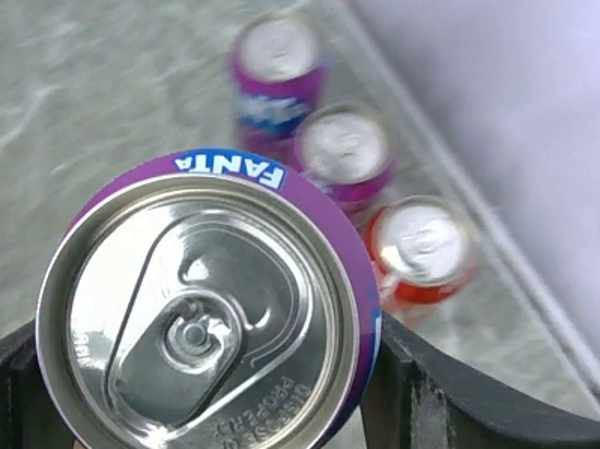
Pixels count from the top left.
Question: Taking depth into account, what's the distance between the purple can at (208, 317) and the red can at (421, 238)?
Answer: 0.252 m

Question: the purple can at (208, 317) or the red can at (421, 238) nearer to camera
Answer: The purple can

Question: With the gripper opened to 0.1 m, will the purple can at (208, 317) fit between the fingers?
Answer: Yes

